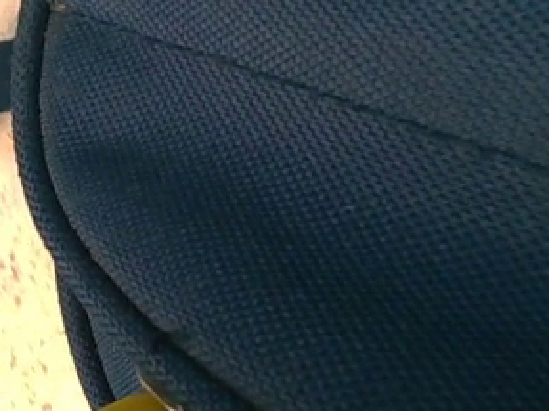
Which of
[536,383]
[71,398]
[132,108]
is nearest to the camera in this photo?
[536,383]

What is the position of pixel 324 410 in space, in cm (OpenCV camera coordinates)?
(0.4, 1.7, 6.6)

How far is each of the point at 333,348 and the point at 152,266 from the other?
0.021 m

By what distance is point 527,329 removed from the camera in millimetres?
66

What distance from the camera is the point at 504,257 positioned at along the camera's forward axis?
0.067 metres

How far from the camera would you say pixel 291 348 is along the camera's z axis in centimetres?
7.0

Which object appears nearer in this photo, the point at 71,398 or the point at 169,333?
the point at 169,333

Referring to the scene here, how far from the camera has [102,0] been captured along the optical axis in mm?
93

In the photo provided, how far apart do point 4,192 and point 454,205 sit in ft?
0.738

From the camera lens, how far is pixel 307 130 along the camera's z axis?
7.7cm

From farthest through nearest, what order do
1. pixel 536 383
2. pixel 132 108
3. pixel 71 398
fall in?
pixel 71 398, pixel 132 108, pixel 536 383

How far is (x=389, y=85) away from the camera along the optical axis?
73 millimetres

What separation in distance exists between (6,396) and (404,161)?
225 mm

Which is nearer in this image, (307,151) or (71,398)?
(307,151)

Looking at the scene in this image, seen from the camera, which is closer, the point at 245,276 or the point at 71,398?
the point at 245,276

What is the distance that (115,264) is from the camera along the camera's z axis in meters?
0.080

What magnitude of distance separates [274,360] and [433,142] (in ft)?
0.081

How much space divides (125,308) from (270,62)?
0.099 ft

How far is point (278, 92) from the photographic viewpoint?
7.9 centimetres

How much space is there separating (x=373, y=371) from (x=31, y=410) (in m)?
0.215

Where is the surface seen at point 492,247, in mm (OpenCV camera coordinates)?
(19, 4, 68)

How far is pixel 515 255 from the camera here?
0.067 metres

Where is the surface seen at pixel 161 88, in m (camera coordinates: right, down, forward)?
(-0.013, -0.014, 0.086)
